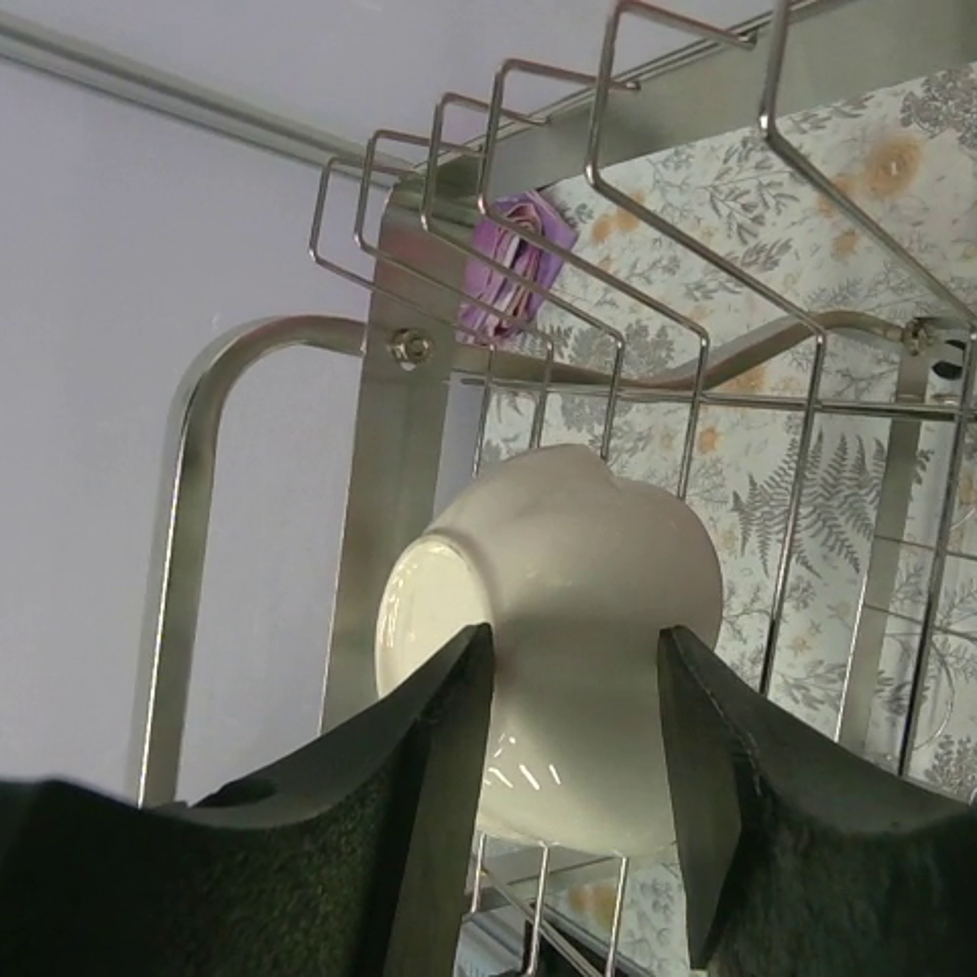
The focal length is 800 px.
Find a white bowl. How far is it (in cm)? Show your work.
Location: (579, 558)
Opposite edges: (502, 834), (586, 451)
Apparent size = √((586 - 502)² + (834 - 451)²) = 392 px
Actual size ≈ 8.2 cm
Distance = focal length · actual size / apparent size = 800 · 8.2 / 392 = 16.7 cm
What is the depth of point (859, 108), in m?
0.529
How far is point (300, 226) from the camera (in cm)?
80.1
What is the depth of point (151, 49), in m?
0.693
